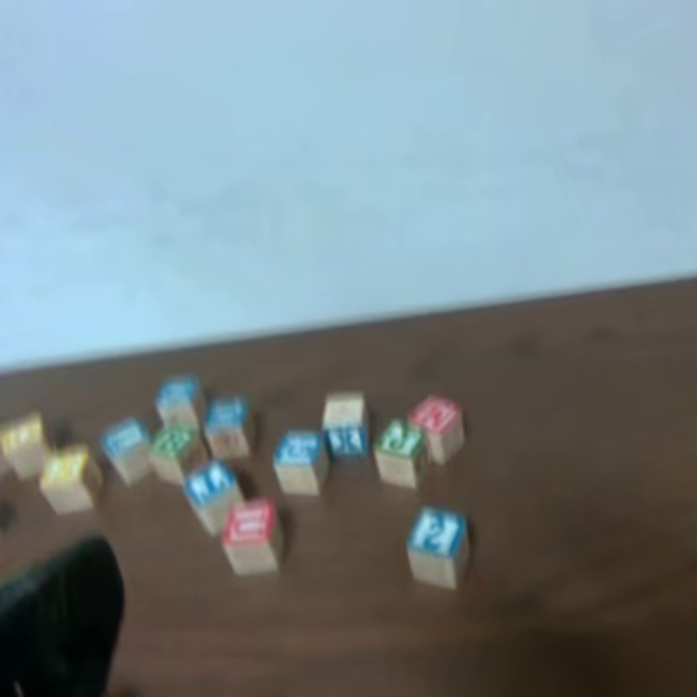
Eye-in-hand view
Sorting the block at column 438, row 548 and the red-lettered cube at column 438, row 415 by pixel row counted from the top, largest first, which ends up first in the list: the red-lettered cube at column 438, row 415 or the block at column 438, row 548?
the block
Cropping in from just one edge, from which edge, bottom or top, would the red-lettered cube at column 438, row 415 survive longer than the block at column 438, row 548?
bottom
